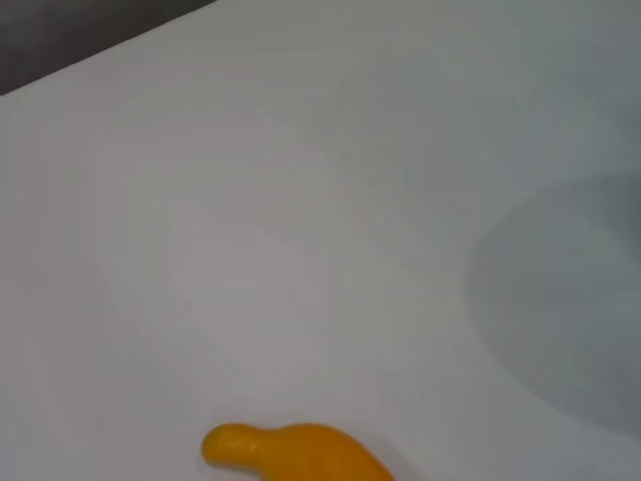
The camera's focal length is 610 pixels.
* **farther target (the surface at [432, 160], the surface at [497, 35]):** the surface at [497, 35]
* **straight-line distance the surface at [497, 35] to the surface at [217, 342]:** 27.5 centimetres
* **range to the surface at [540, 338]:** 27.2 centimetres
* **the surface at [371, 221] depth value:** 32.0 centimetres
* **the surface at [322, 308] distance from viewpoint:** 29.1 centimetres
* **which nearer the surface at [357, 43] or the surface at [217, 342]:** the surface at [217, 342]
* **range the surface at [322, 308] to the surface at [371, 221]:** 5.8 centimetres
